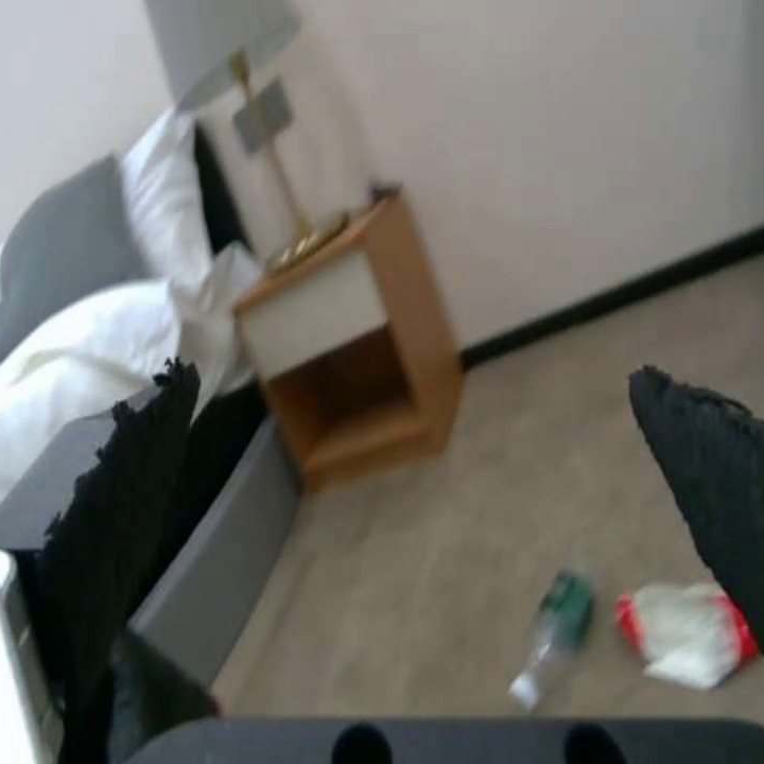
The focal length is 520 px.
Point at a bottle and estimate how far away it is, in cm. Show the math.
Pixel: (555, 636)
Opposite edges: (533, 634), (575, 651)
Size in the image = sqrt((575 - 533)**2 + (651 - 634)**2) = 45 px
Physical size ~ 5.7 cm
Depth = focal length * physical size / size in the image = 520 * 5.7 / 45 = 65.9 cm
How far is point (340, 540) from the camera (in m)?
1.172
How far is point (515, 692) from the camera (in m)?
0.659
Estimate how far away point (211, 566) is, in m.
1.065
